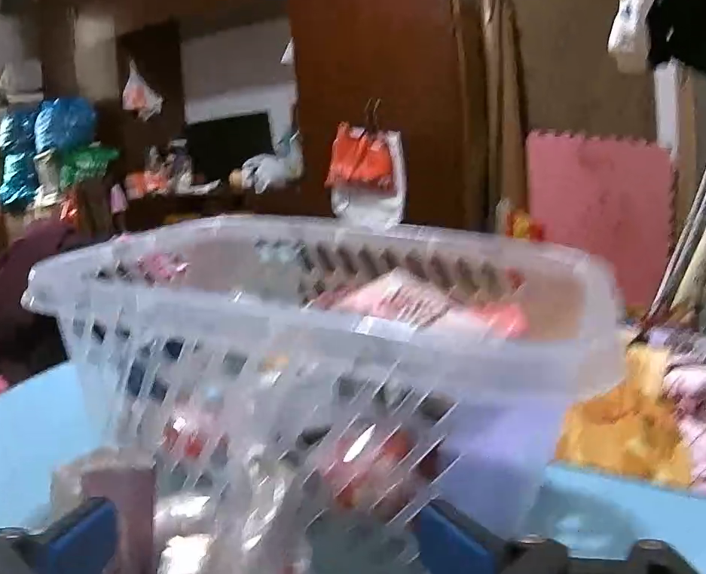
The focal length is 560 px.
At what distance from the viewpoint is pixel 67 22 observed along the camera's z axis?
9.843 ft

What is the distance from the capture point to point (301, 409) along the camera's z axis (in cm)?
20.1

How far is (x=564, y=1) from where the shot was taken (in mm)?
2388

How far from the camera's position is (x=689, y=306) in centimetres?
149.1

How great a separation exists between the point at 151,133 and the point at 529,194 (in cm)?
216.2

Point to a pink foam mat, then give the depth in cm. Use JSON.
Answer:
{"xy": [596, 185], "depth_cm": 246.7}

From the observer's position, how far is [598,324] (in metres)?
0.199

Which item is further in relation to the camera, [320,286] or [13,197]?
[13,197]

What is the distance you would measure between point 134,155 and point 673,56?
9.461 feet

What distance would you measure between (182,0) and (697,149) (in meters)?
2.654

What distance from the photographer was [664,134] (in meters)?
2.380

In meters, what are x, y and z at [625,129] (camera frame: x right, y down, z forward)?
(1.337, -0.797, 2.443)

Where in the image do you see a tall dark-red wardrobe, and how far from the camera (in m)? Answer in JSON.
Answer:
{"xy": [353, 56], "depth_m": 2.384}

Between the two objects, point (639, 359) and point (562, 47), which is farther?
point (562, 47)

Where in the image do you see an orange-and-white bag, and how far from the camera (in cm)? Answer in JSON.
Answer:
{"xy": [363, 170], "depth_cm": 242.0}

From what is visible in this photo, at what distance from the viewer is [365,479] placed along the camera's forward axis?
202mm

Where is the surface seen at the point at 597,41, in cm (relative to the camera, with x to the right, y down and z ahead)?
(121.2, -121.7, 237.9)

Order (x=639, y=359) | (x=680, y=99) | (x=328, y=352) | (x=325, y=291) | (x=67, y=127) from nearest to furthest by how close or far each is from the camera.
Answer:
(x=328, y=352) → (x=325, y=291) → (x=639, y=359) → (x=680, y=99) → (x=67, y=127)

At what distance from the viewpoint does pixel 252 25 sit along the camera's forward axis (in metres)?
3.026

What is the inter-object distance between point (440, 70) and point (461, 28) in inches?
9.52

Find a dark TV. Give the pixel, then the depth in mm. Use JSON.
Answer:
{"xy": [227, 142], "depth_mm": 3042}

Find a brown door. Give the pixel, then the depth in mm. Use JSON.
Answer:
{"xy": [554, 56], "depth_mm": 2477}
